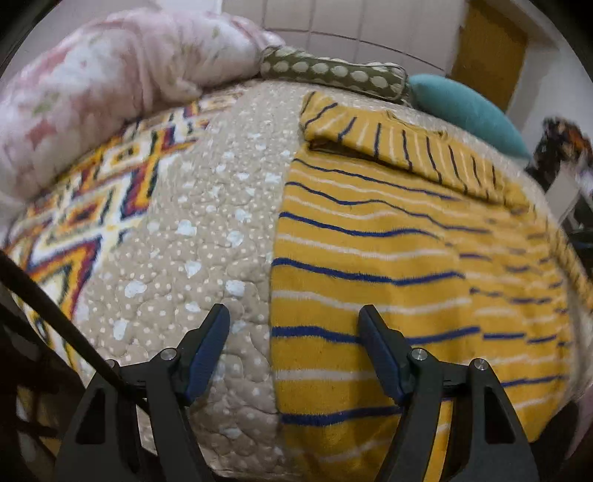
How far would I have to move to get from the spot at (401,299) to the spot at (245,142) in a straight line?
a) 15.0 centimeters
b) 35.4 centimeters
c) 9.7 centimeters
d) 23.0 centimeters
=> d) 23.0 centimeters
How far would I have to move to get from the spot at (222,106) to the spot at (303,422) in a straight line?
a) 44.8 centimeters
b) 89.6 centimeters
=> a) 44.8 centimeters
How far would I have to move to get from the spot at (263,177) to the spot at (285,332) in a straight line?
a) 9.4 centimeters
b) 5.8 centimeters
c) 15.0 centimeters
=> c) 15.0 centimeters
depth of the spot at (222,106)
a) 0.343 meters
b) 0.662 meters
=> a) 0.343 meters
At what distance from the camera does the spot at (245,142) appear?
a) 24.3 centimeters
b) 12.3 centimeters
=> a) 24.3 centimeters
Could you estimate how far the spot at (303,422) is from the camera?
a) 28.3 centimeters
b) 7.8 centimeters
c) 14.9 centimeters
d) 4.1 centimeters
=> b) 7.8 centimeters
